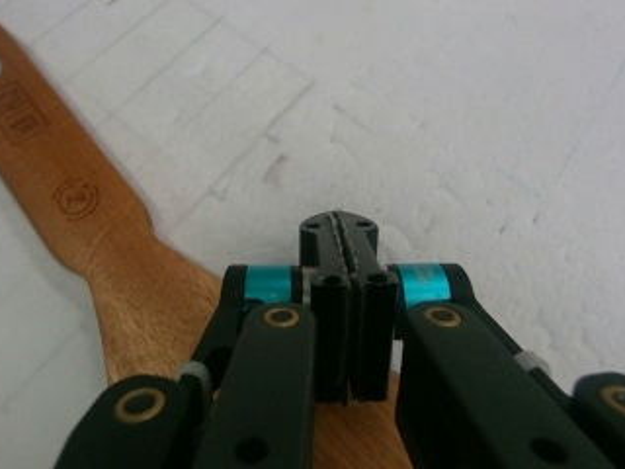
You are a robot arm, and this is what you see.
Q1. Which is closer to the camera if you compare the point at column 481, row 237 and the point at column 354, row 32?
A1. point at column 481, row 237

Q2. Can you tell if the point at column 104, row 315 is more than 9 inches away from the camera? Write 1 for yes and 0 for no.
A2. 0

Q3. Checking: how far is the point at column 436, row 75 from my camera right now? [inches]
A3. 5.5

